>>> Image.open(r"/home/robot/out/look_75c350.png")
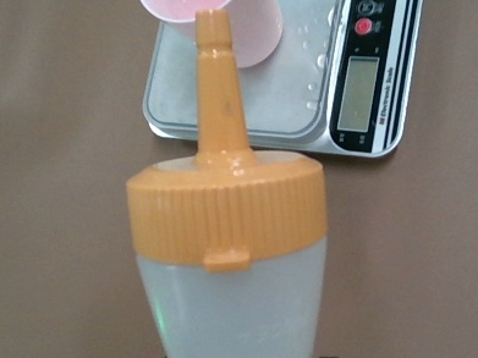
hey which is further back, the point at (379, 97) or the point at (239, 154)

The point at (379, 97), it's more distant.

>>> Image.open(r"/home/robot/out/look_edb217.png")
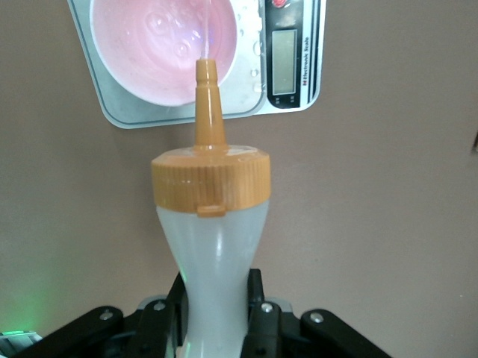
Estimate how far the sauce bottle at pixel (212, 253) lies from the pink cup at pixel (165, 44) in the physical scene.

Best guess: 154 mm.

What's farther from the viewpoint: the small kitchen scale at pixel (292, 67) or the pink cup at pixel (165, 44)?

The small kitchen scale is farther.

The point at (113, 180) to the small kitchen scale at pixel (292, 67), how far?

That's roughly 228 mm.

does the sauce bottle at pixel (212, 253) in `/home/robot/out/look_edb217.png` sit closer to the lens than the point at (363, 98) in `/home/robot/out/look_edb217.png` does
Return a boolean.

True

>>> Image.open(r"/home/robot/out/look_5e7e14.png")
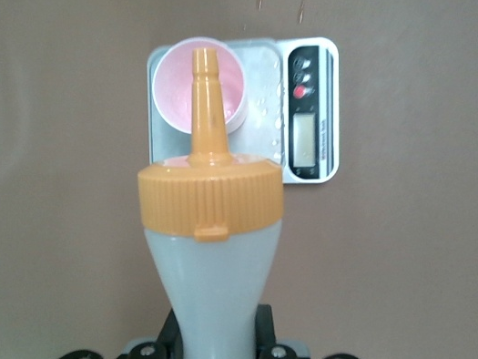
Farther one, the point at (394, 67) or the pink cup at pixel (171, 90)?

The point at (394, 67), by depth.

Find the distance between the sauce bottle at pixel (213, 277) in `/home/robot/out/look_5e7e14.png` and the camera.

It's roughly 111 mm from the lens.

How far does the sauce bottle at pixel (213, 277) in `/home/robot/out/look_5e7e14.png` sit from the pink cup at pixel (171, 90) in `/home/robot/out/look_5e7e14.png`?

Around 216 mm.

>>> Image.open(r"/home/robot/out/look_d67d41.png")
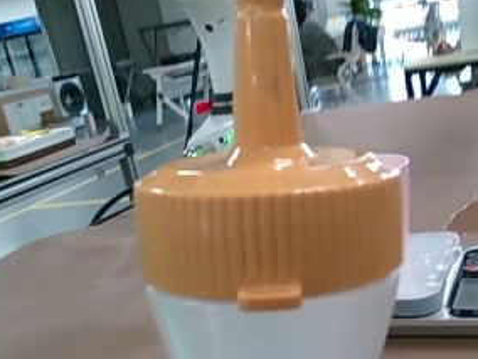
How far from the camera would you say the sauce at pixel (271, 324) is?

About 106 mm.

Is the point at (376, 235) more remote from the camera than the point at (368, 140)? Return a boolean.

False

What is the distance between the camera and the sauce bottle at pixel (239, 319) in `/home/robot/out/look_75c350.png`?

The sauce bottle at pixel (239, 319) in `/home/robot/out/look_75c350.png` sits about 107 mm away.

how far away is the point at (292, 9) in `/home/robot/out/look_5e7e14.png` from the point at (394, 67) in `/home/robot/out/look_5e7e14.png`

128 mm or so.

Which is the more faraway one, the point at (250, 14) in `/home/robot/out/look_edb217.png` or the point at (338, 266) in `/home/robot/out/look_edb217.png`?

Probably the point at (338, 266) in `/home/robot/out/look_edb217.png`.

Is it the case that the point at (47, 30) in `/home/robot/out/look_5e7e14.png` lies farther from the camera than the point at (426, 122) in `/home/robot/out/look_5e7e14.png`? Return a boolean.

True

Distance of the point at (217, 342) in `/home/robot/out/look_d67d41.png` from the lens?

That's 109 mm.

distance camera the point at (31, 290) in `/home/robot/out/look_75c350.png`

That's 439 mm.

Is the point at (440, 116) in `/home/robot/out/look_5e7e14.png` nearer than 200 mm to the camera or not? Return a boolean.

False

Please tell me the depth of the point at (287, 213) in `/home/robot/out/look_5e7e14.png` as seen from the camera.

It's about 397 mm away.

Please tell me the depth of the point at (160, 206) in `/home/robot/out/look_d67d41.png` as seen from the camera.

That's 111 mm.

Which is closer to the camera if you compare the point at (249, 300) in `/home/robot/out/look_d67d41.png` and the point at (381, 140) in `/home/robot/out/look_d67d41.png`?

Pretty sure it's the point at (249, 300) in `/home/robot/out/look_d67d41.png`.

